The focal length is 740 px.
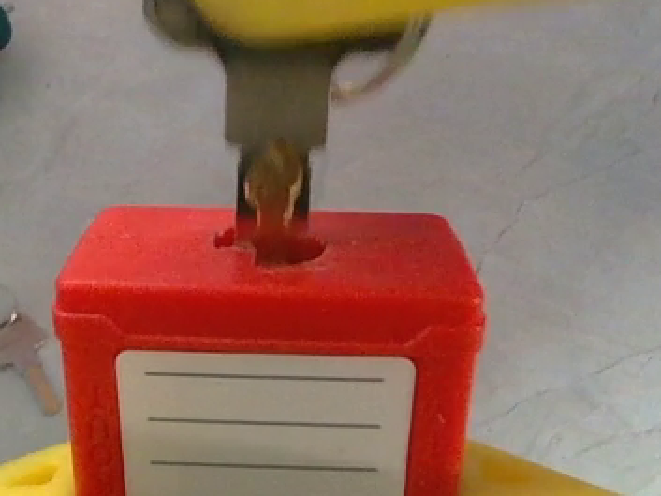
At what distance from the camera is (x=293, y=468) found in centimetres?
6.9

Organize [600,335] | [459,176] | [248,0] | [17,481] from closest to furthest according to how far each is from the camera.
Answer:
[248,0] → [17,481] → [600,335] → [459,176]

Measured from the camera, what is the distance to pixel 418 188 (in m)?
0.341

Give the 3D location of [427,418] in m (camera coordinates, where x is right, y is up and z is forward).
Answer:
(0.008, -0.015, 0.067)

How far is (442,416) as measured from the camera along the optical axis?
0.221 ft

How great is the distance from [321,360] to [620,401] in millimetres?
237

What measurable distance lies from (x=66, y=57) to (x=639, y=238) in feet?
1.061

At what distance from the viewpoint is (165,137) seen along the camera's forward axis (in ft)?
1.223

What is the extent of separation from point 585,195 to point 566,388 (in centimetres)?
9.6

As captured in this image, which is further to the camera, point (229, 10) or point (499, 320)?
point (499, 320)

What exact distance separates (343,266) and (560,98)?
33.3 cm

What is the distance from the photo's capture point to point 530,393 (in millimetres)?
277

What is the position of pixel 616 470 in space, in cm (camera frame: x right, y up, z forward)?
(9.5, -7.4, 25.8)

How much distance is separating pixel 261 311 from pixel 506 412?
22.6cm

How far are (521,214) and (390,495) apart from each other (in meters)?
0.272

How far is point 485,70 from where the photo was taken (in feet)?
1.276

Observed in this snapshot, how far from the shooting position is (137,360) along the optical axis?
6.4cm

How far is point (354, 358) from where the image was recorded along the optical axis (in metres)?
0.065

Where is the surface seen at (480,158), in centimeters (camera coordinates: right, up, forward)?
(6.9, 4.2, 35.1)

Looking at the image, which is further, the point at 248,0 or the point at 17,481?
the point at 17,481

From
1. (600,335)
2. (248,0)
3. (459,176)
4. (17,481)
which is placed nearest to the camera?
(248,0)

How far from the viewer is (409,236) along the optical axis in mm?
75

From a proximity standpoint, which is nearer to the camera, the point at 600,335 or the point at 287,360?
the point at 287,360
